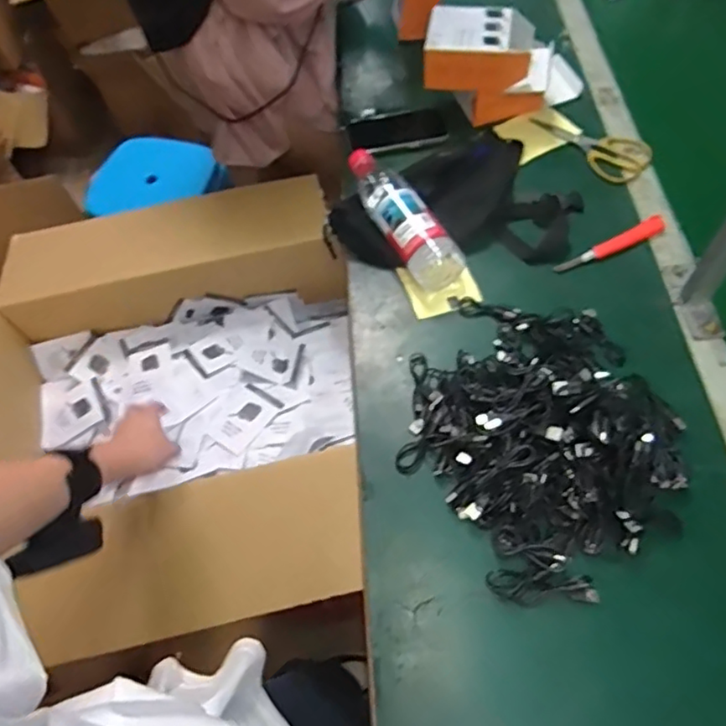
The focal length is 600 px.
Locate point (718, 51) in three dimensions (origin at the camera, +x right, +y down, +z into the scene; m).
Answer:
(0.646, -0.567, 1.088)

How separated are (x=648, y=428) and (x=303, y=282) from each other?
0.584 meters

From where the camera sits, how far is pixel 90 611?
643mm

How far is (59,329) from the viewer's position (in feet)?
3.049

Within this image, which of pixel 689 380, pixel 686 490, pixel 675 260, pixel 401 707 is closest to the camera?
pixel 401 707

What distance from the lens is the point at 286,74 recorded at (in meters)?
0.897

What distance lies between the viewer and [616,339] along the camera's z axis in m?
0.710

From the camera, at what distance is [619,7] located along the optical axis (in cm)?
109.9

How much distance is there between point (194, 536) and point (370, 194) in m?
0.488

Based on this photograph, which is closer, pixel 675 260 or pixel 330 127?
pixel 675 260

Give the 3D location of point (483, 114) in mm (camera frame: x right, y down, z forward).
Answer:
(177, -366, 879)

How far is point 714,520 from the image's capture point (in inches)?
23.40

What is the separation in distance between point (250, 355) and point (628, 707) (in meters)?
0.639

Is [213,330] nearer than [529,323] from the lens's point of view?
No

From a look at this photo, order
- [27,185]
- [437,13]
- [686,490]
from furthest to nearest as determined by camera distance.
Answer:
[27,185], [437,13], [686,490]

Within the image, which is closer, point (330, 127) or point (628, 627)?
point (628, 627)

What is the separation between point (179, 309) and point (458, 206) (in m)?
0.462

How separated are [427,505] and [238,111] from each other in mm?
705

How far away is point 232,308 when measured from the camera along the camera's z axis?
37.90 inches

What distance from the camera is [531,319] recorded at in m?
0.711

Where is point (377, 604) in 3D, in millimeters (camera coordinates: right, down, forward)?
(14, 237, 587)

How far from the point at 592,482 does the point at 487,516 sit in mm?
108

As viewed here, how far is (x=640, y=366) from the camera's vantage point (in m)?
0.692
